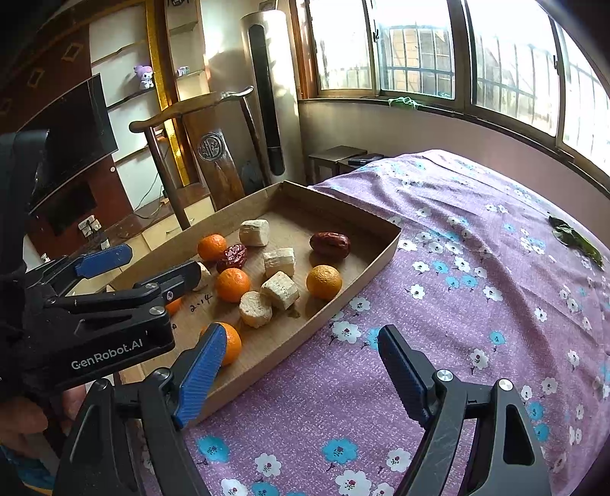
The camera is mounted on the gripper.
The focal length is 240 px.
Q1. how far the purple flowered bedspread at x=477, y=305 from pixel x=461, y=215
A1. 19.4 cm

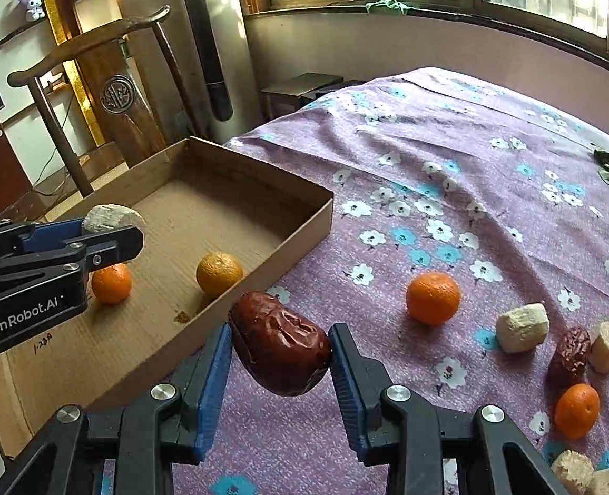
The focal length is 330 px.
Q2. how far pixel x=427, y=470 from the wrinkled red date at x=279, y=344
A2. 6.8 cm

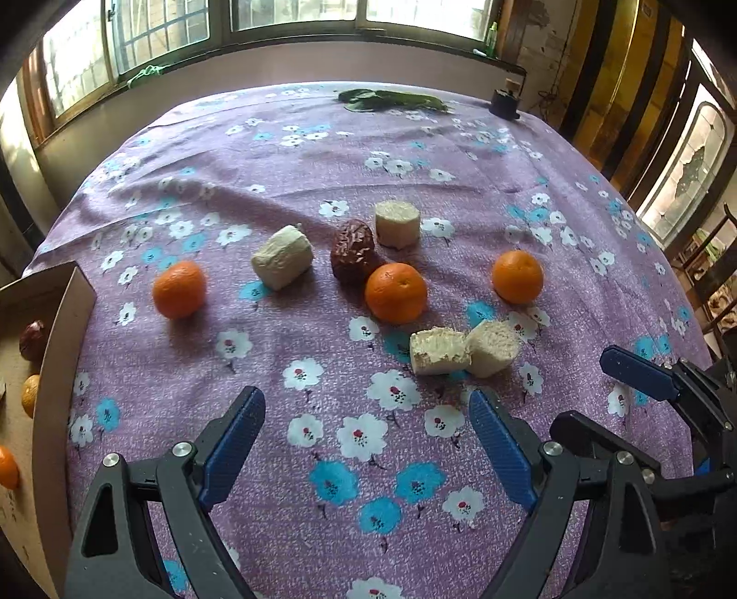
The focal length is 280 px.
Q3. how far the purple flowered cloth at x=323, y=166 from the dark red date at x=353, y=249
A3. 14.4 cm

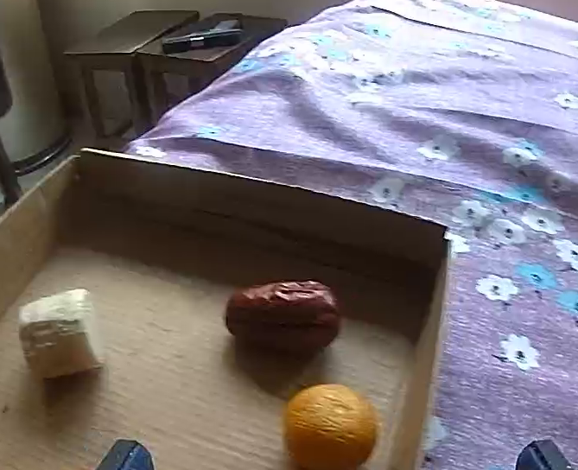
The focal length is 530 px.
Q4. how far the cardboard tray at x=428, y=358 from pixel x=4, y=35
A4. 181.9 cm

